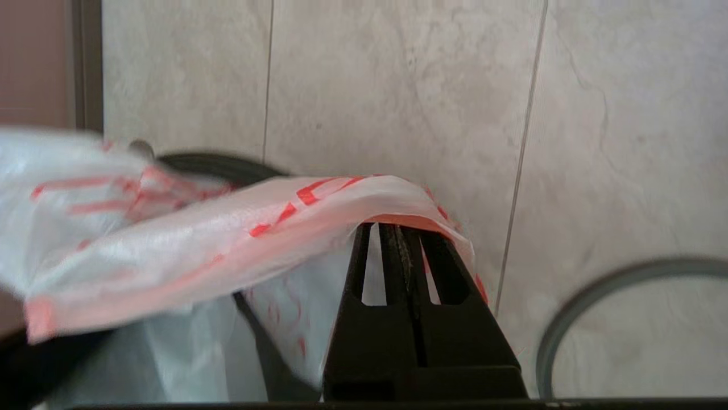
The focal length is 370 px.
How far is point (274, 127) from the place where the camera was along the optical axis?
1.497ft

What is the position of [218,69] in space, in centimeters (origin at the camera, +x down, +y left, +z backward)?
(-17.7, 19.2, -47.6)

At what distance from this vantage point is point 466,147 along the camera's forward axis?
382 mm

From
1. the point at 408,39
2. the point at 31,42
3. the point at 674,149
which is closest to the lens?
the point at 674,149

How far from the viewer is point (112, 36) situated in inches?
20.99

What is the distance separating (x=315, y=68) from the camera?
0.43 metres

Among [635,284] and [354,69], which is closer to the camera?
[635,284]

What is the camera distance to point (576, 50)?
0.33 metres

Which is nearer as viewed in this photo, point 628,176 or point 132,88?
point 628,176

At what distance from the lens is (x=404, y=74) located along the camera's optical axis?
15.44 inches

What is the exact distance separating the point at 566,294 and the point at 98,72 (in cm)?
69.9

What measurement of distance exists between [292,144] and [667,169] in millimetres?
382

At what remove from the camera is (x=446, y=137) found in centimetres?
38.8

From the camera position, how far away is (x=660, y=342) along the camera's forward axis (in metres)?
0.34

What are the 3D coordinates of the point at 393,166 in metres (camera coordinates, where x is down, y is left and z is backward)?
(-0.044, -0.031, -0.411)

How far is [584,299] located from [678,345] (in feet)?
0.28

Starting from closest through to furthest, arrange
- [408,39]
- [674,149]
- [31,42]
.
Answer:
[674,149] → [408,39] → [31,42]

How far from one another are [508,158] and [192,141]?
0.41m

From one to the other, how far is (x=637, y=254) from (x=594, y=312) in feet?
0.23

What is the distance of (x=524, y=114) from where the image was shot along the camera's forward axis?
0.36m

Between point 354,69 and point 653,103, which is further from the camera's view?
point 354,69

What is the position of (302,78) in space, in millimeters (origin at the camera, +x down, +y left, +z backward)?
(-151, 75, -435)

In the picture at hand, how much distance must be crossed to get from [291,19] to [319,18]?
0.04 metres
